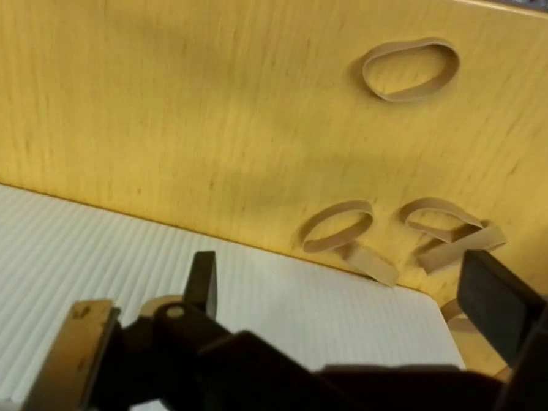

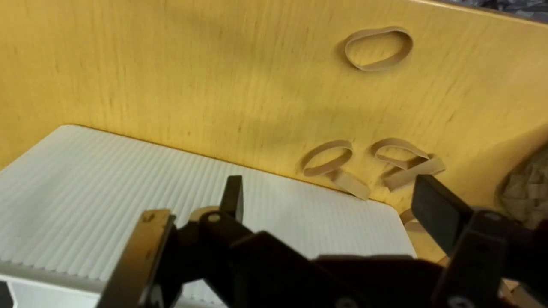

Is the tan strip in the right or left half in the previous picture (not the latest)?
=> right
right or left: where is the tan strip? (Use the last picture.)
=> right
